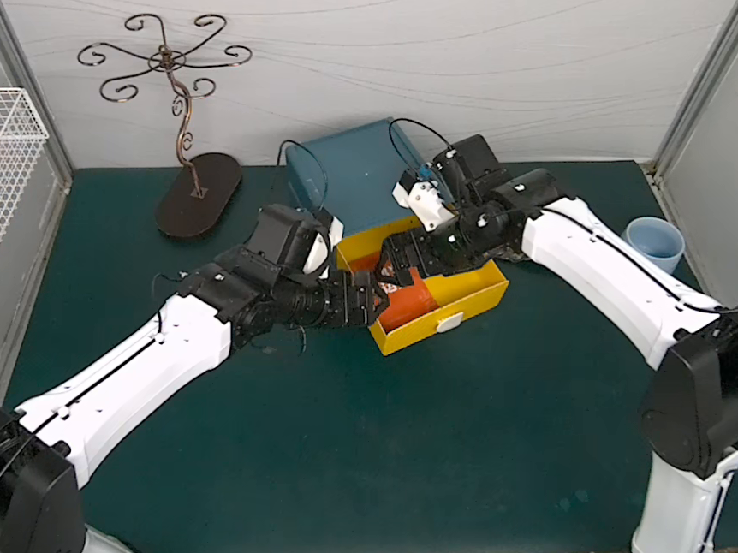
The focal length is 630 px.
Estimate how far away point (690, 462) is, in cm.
51.0
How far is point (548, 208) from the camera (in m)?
0.612
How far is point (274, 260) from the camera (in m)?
0.634
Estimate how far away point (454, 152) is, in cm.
70.3
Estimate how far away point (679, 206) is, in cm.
124.4
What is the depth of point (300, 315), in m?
0.692
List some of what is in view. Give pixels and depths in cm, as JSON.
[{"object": "brown metal jewelry stand", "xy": [202, 187], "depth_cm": 117.0}]
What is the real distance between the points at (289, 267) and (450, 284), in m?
0.322
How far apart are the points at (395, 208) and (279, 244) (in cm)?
25.6
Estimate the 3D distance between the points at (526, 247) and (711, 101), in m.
0.722
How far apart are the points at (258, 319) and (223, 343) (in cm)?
4.3
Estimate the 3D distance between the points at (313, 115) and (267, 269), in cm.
58.7
